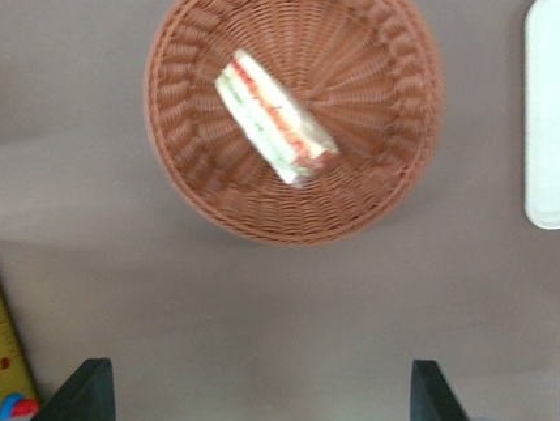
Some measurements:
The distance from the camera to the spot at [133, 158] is 0.573m.
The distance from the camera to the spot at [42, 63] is 0.541m.
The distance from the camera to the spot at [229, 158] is 0.562m.
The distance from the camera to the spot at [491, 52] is 0.528m.
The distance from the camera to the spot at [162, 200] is 0.589m.
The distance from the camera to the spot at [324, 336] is 0.646m.
